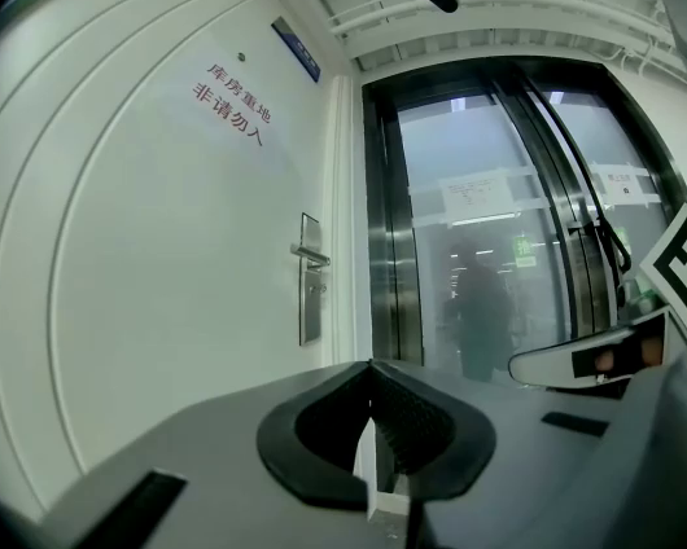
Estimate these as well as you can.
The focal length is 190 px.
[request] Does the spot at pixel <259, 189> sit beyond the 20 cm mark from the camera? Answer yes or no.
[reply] Yes.
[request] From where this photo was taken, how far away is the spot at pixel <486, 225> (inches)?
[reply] Approximately 27.5 in.
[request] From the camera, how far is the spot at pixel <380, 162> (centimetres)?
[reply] Approximately 92.8 cm.
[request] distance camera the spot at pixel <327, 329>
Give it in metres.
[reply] Approximately 0.520 m.
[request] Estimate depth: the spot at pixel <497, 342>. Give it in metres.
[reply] Approximately 0.628 m.
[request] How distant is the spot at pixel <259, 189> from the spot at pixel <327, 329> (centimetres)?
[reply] Approximately 37.8 cm.
